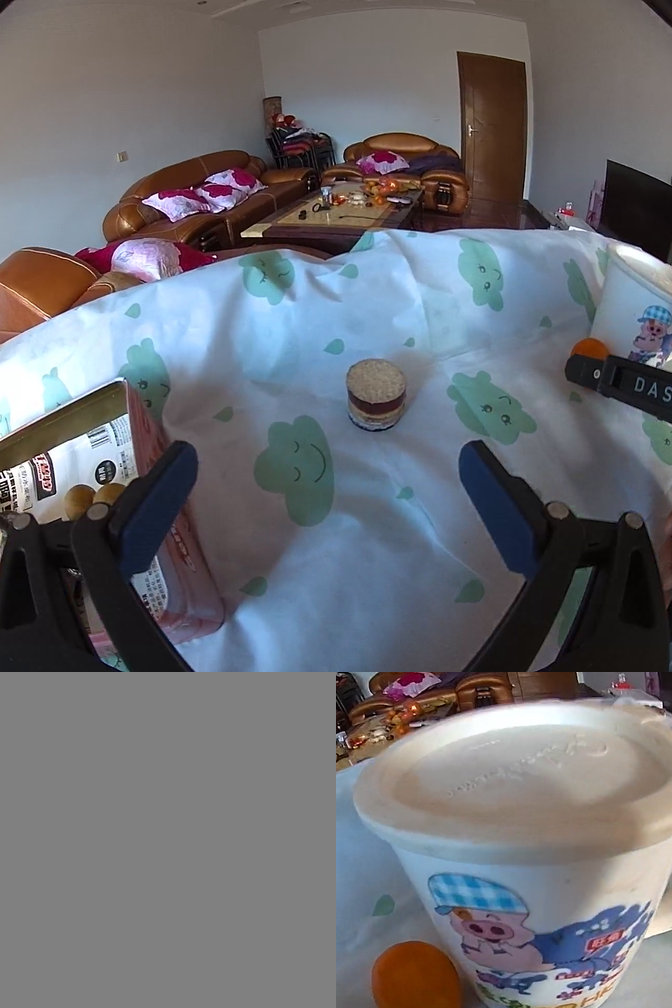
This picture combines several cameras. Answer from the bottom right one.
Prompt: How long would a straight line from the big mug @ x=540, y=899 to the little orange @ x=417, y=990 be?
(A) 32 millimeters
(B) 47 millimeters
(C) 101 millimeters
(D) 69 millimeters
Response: D

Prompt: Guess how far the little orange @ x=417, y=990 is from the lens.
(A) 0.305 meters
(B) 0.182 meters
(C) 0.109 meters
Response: C

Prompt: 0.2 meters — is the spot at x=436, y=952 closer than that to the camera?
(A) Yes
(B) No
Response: A

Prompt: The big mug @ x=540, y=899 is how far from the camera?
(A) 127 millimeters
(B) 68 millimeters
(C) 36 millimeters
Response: B

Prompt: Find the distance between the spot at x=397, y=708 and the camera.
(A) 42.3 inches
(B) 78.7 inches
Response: B

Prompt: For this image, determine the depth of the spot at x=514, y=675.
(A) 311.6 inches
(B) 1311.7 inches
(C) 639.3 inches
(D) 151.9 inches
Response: D

